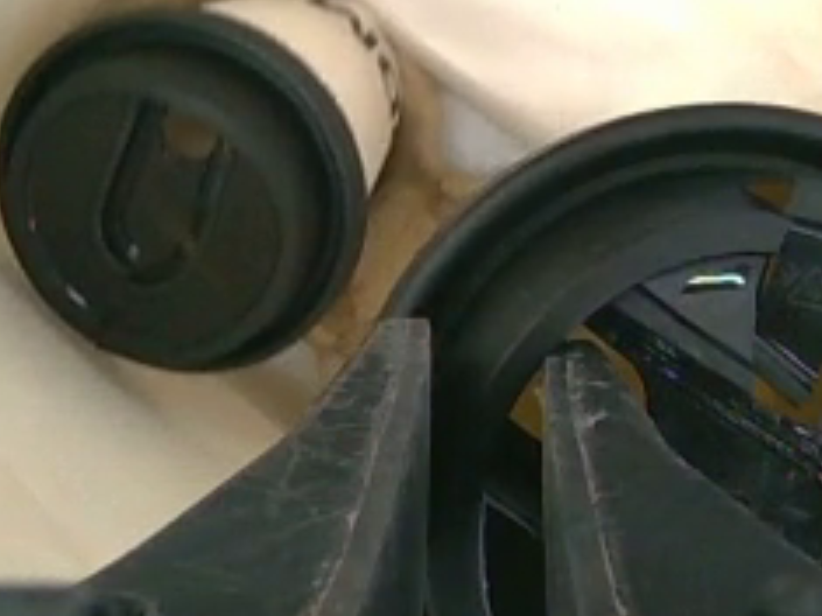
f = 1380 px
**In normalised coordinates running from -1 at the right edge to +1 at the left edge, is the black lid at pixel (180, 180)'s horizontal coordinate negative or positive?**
positive

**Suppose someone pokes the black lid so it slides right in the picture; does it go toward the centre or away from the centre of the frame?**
toward the centre

